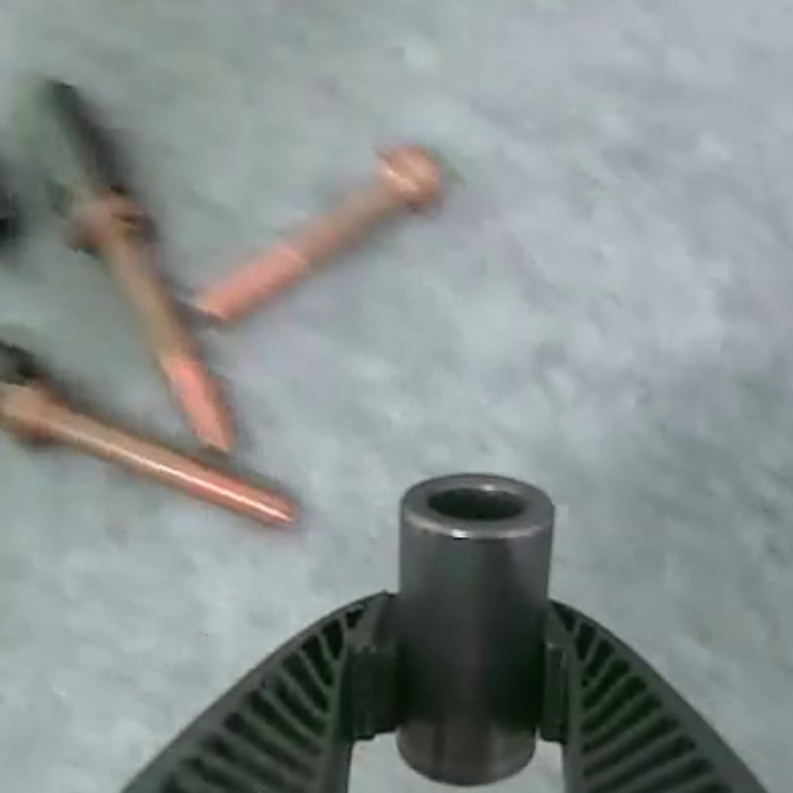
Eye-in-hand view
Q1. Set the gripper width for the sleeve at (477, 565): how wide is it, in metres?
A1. 0.019 m

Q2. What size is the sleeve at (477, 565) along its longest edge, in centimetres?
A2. 4.2 cm

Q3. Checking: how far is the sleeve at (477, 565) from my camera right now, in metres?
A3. 0.115 m

